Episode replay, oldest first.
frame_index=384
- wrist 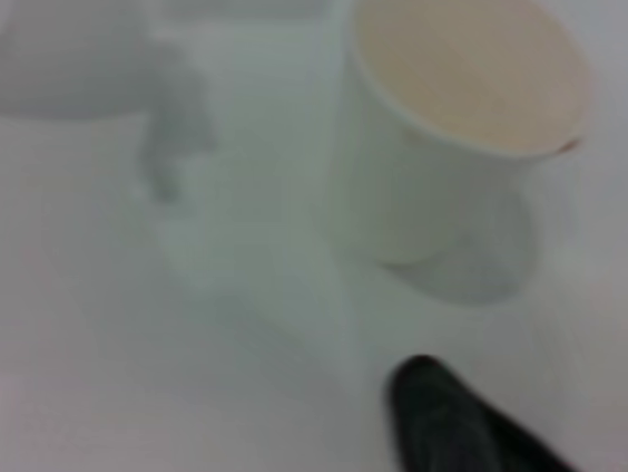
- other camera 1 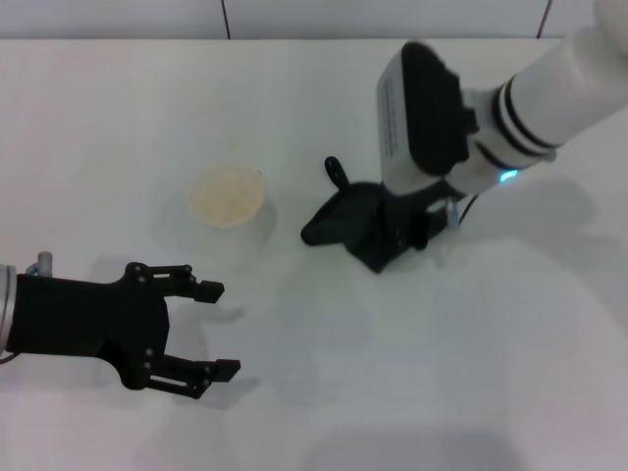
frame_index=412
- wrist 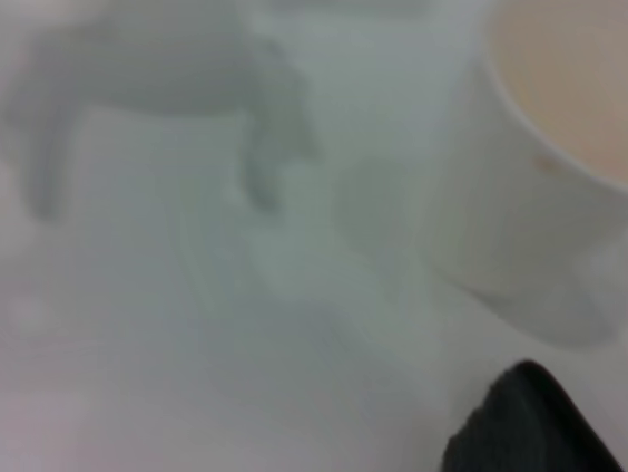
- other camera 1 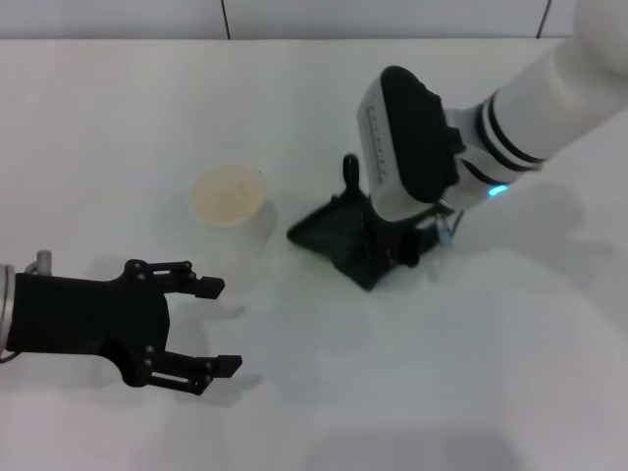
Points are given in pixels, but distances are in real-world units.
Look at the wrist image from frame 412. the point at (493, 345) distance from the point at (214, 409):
4 inches
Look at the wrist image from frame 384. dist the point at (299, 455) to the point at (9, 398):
4 inches
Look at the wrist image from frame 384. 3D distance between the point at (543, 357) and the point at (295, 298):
4 inches
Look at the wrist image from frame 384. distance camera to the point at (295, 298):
10 inches
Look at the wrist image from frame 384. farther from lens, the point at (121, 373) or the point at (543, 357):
the point at (543, 357)
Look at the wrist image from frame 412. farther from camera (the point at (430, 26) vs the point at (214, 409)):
the point at (430, 26)
